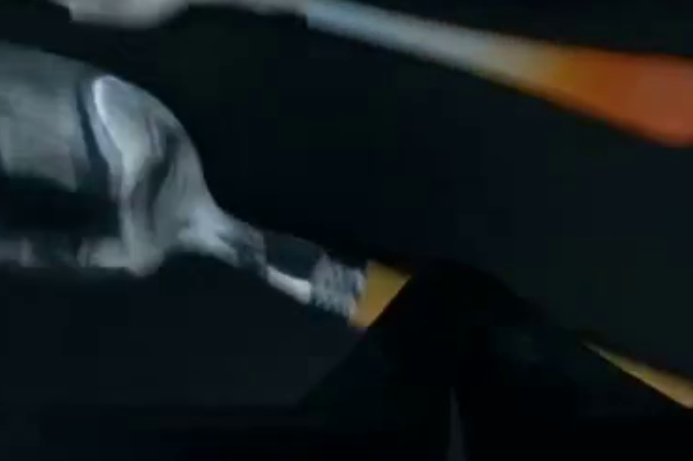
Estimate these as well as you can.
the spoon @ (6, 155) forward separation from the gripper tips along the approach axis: 0.017m.
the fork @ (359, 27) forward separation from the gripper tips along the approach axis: 0.039m.
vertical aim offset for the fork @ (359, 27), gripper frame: Up by 0.044m.
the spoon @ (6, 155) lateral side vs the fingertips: Left.
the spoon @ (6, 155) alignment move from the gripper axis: Left by 0.089m, up by 0.021m.
